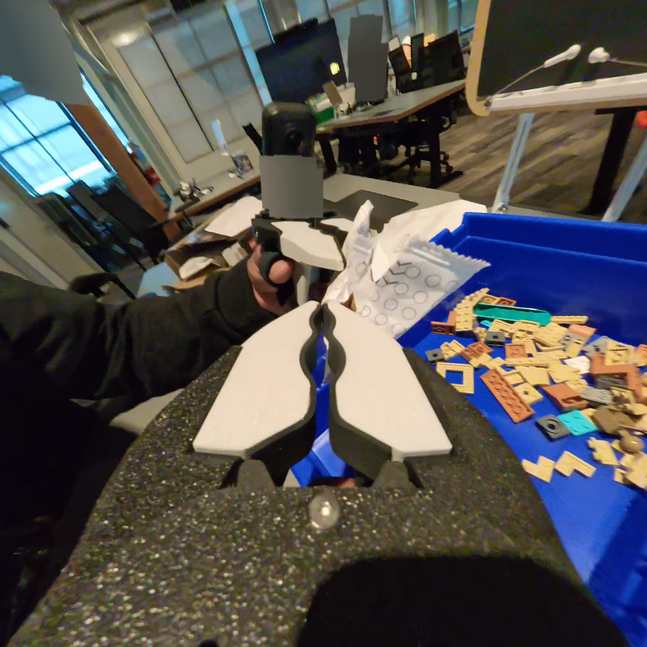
Q1. Depth reading at pixel (13, 266)? Round it.
A1. 246 centimeters

Q2. Which has more distance from the camera: pixel (55, 217) or pixel (380, 201)?
A2. pixel (55, 217)

Q3. I'd like the distance from the camera to pixel (311, 282). Round it.
A3. 24 centimeters

Q4. what is distance between pixel (378, 507) and pixel (98, 385)
Round it.
A4. 43 centimeters

Q5. pixel (98, 385) further than 80 centimeters from cam
Return a boolean.
A5. false

Q6. what is distance of pixel (581, 308) to the camera
Round it.
A6. 25 centimeters

Q7. Along the viewing direction, how far away is pixel (378, 507)? Round it.
A7. 5 centimeters

